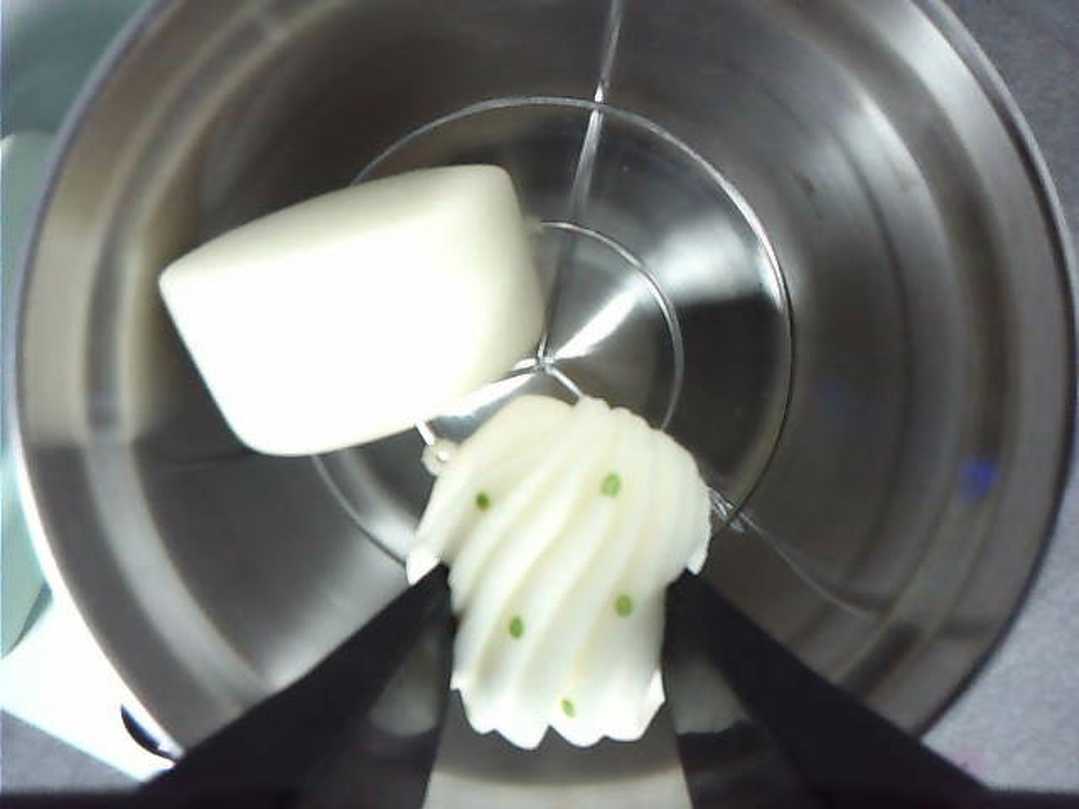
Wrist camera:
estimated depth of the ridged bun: 10.2 centimetres
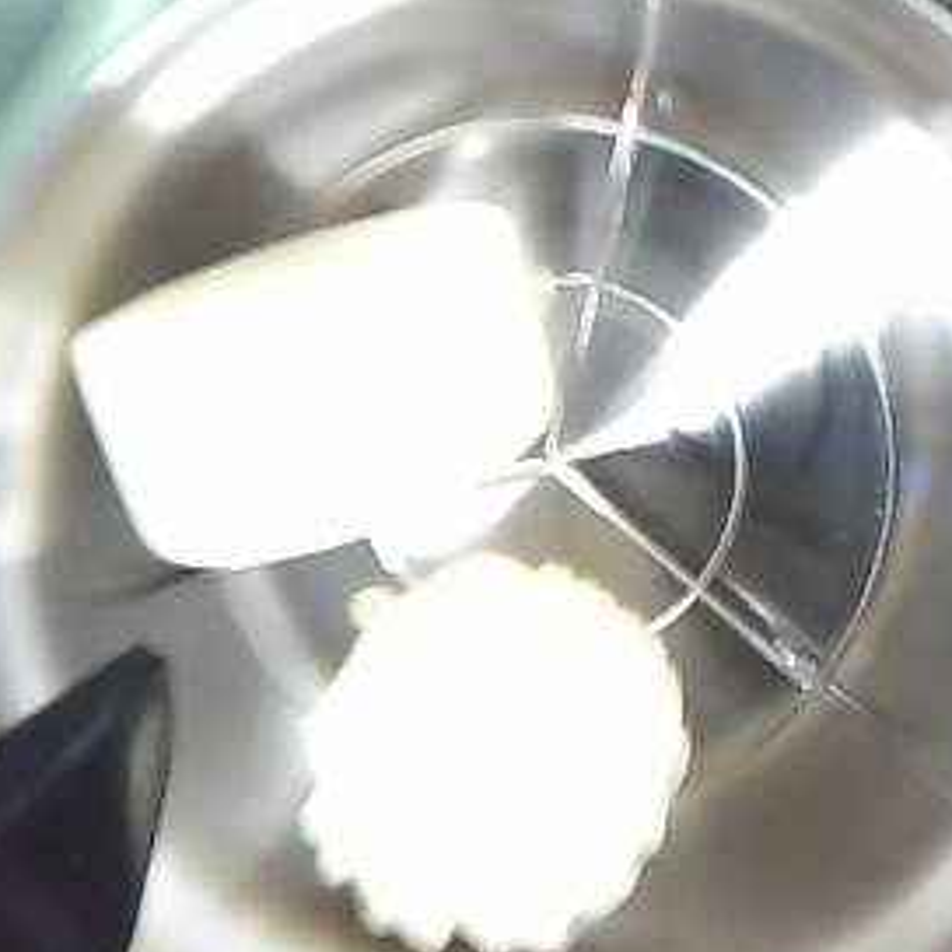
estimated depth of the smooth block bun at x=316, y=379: 19.7 centimetres
